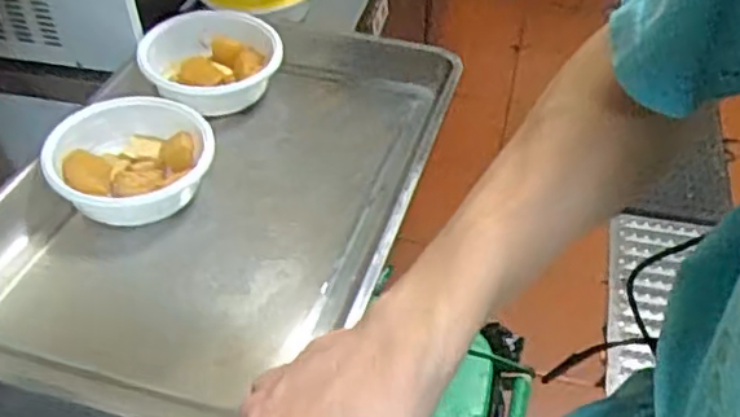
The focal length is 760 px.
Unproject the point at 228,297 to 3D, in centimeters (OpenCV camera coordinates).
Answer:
(-13.9, 8.7, 74.8)

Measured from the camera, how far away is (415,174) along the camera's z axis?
0.815 metres

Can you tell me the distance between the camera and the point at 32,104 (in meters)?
1.095

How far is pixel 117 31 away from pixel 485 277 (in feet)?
2.574

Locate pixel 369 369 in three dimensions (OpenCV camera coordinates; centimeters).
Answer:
(0.0, 7.4, 35.2)

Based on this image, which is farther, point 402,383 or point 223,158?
point 223,158

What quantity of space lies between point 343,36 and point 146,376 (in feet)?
1.739

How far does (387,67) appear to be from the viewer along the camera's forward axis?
100.2cm

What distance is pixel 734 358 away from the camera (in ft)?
0.879

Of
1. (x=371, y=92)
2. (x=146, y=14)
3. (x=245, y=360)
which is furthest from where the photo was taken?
(x=146, y=14)

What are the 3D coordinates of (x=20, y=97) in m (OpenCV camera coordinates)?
(-0.500, -0.158, 1.093)

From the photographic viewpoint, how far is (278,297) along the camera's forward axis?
29.32 inches

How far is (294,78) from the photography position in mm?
1013

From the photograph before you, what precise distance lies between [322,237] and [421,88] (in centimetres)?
29.3

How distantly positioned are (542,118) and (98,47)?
77.3cm

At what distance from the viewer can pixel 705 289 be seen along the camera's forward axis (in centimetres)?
32.7

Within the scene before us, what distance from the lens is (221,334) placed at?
712 mm

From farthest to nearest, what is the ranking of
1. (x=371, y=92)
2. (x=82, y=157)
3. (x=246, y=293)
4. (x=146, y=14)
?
(x=146, y=14) > (x=371, y=92) > (x=82, y=157) > (x=246, y=293)

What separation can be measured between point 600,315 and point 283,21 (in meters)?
1.057

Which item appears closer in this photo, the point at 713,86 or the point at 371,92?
the point at 713,86

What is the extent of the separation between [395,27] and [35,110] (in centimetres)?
104.3

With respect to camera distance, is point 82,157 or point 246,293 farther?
point 82,157

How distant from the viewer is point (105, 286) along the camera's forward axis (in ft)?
2.416
